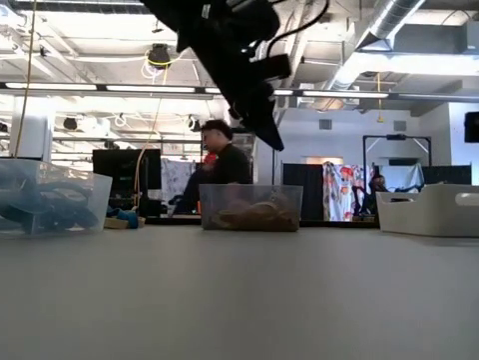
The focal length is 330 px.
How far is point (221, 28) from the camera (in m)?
0.461
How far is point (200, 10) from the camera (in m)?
0.460
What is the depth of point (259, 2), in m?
0.474
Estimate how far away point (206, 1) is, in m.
0.446
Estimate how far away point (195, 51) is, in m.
0.472
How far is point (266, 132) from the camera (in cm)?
47.6
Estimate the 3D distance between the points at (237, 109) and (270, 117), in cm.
7.6
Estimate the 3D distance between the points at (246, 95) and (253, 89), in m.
0.011
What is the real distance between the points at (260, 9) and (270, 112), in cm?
15.2
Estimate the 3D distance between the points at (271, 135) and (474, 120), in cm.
24.7
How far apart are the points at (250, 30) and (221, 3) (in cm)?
5.5
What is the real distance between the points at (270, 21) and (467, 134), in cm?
30.8
